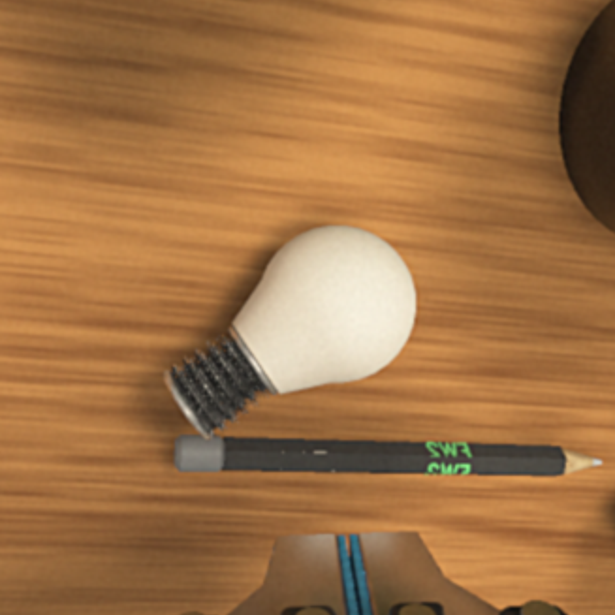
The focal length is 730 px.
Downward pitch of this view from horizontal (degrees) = 73
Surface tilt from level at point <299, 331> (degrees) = 31
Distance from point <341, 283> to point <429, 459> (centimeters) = 5.7
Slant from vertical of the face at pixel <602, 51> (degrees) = 7
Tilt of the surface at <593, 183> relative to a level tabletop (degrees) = 83
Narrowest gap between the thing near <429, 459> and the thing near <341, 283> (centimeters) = 0.8
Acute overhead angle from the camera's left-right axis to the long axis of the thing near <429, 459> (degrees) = 6
